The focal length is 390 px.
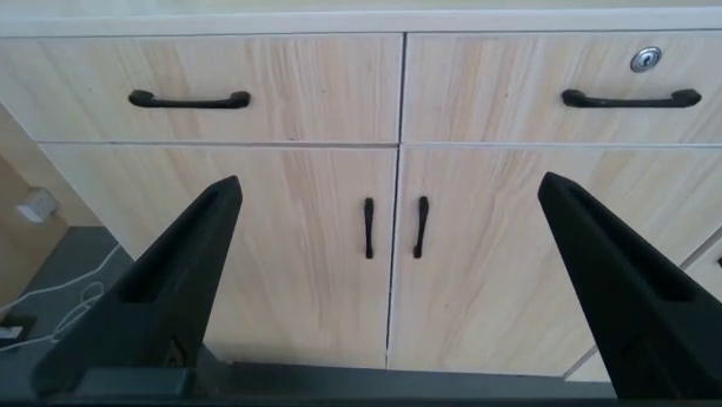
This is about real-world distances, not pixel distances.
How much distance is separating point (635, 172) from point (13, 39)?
2.298 ft

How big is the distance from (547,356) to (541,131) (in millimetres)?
805

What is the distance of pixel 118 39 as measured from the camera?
0.356m

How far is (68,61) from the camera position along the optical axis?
14.76 inches

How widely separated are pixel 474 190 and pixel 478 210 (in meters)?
0.047

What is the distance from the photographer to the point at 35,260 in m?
1.366

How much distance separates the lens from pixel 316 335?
3.103 ft

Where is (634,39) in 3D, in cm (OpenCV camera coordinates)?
(25.3, -15.2, 35.6)

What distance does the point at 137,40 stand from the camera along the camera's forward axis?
13.98 inches

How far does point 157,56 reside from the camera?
0.367 m

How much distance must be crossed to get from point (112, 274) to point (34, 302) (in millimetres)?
251

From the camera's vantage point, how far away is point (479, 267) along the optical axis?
668 mm

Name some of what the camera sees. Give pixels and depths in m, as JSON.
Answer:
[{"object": "cabinet doors", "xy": [395, 227], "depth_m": 0.573}]

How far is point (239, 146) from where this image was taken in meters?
0.455

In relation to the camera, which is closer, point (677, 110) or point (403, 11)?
point (403, 11)

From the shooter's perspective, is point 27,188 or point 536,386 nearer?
point 536,386

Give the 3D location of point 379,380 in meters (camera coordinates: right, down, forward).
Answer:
(0.054, 0.494, 1.088)

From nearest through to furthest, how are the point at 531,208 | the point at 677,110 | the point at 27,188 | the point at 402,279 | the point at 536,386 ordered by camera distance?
the point at 677,110
the point at 531,208
the point at 402,279
the point at 536,386
the point at 27,188
